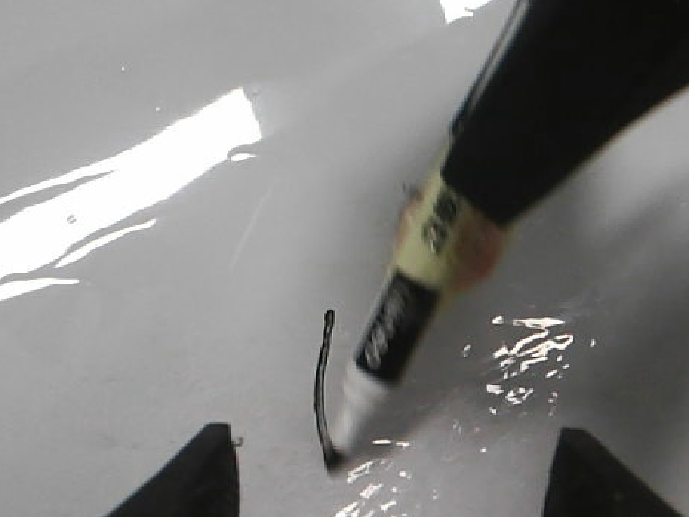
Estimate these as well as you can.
Input: Is the short curved black stroke @ (320, 390) to the gripper's left or to its right?
A: right
B: left
Output: B
Input: Suppose you drive the end effector forward by 20 centimeters. Would you still come up short of the short curved black stroke @ (320, 390)?
A: Yes
B: No
Output: B
